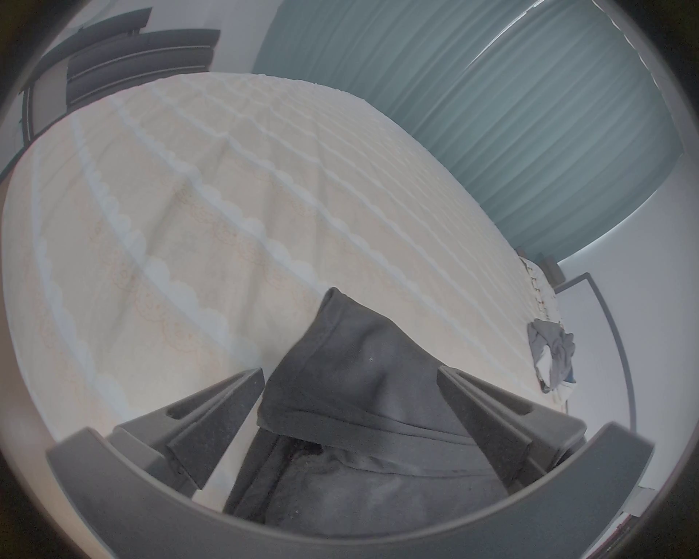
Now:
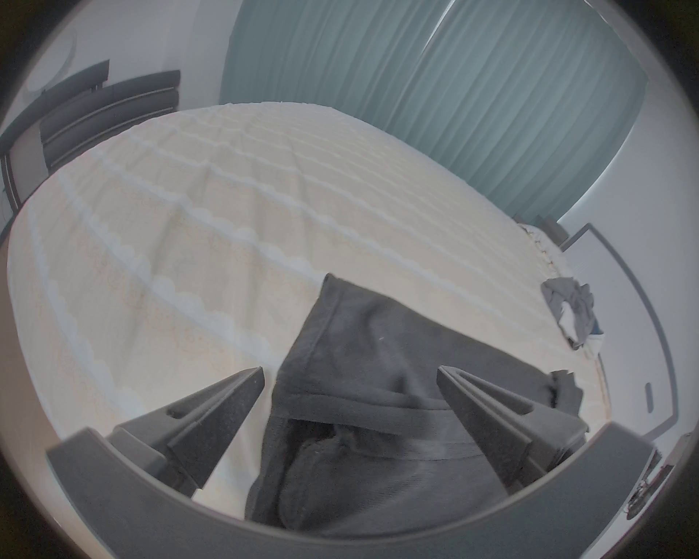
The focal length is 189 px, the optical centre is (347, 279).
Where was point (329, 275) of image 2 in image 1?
[334, 289]
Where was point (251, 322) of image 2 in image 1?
[246, 326]
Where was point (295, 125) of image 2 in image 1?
[325, 111]
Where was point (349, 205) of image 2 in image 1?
[364, 212]
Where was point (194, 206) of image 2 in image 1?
[204, 182]
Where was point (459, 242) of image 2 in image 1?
[462, 270]
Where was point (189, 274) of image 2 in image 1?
[187, 261]
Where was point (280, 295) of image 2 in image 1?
[279, 301]
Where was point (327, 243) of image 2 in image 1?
[336, 251]
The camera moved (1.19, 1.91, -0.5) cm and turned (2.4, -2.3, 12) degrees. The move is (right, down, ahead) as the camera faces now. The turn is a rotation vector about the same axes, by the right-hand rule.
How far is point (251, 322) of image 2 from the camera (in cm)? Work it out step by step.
Match in image 1: (246, 326)
Lens distortion: too large to triangulate
Depth: about 12.0 cm
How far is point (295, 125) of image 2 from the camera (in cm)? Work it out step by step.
Match in image 1: (325, 111)
Lens distortion: too large to triangulate
Depth: about 41.1 cm
